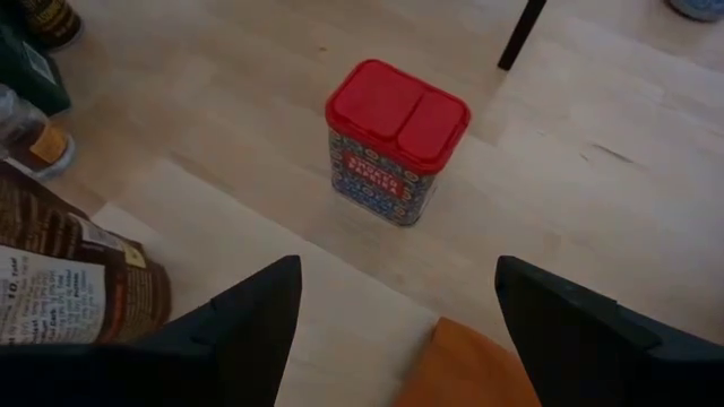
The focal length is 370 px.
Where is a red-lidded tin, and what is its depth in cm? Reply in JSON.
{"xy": [398, 120], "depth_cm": 18.1}
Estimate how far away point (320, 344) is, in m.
0.215
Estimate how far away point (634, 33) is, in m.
0.332
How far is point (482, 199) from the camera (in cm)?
25.8
